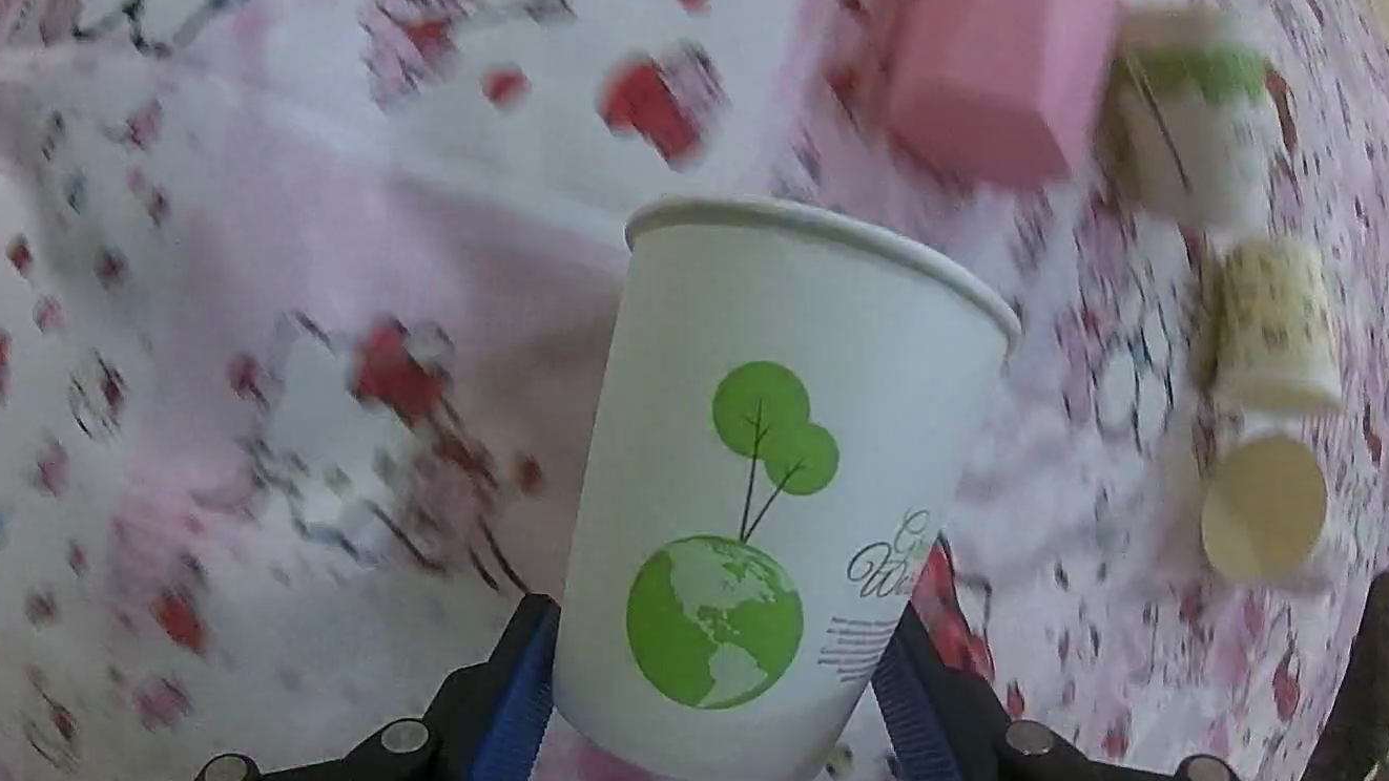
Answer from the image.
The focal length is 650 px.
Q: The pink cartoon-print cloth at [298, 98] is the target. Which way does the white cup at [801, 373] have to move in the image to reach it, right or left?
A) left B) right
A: A
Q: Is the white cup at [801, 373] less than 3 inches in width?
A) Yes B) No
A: A
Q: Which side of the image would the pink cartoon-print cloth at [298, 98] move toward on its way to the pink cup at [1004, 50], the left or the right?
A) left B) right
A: B
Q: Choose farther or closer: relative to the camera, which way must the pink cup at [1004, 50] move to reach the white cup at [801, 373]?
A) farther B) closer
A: B
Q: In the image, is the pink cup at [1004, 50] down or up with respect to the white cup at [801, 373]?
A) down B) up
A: B
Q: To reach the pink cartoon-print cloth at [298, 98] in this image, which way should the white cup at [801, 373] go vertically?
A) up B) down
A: A
